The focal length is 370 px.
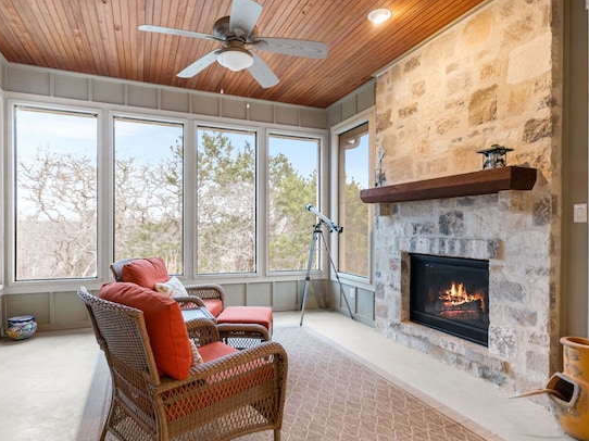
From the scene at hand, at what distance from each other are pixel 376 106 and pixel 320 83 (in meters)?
0.79

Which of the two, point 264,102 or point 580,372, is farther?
point 264,102

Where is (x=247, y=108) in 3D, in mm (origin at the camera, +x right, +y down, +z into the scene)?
(-671, -1587, 5202)

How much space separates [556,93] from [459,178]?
82 centimetres

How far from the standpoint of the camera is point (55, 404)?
2515 millimetres

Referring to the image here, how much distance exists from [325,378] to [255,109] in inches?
147

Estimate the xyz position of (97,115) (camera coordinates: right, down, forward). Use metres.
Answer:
(-2.43, -1.29, 4.47)

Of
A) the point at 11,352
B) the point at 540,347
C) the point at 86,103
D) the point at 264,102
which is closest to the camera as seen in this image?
the point at 540,347

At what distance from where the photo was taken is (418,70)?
3760 mm

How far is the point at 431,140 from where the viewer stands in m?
3.61

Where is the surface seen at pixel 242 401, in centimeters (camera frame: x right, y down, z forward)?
(-27, 94, 189)

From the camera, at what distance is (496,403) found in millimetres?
2635

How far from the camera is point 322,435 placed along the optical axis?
7.21 feet

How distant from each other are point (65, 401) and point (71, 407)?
0.13 m

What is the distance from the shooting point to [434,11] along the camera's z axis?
3.17 m

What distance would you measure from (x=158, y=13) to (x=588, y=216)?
11.8ft

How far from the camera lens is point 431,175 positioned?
11.8 ft

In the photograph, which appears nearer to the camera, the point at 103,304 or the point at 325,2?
the point at 103,304

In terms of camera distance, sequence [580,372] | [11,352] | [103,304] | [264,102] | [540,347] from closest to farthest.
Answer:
[103,304] < [580,372] < [540,347] < [11,352] < [264,102]

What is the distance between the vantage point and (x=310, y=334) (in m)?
4.21

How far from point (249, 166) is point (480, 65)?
3.07 meters

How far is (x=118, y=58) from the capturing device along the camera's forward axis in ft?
12.9
